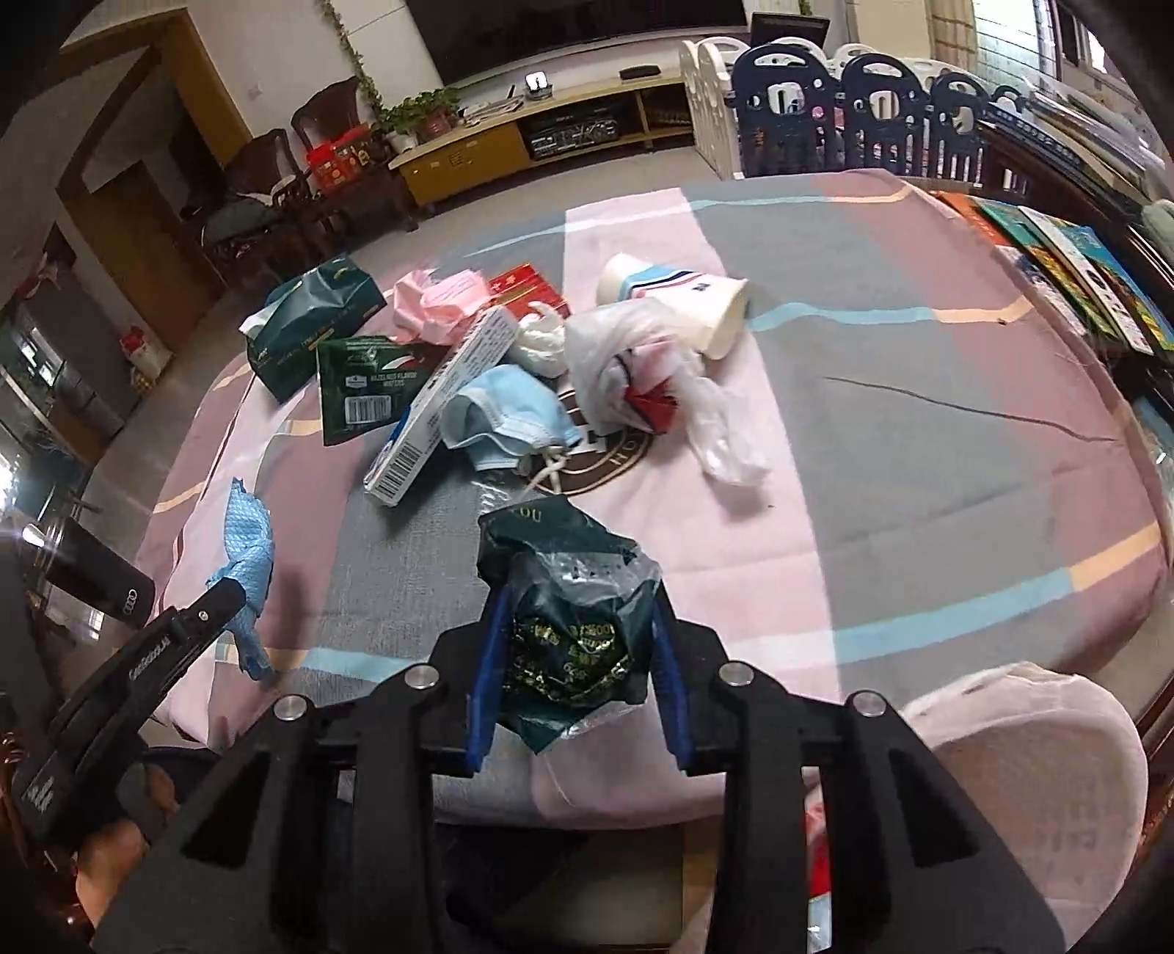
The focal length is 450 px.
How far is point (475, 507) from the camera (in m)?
0.253
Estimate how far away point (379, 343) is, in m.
0.261
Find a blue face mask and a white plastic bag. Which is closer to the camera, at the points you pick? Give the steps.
Blue face mask: pixel (503, 415), depth ≈ 24.7 cm
White plastic bag: pixel (633, 326), depth ≈ 21.2 cm
Compare the depths: 21.2 < 24.7
Closer: white plastic bag
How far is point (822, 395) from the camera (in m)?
0.228
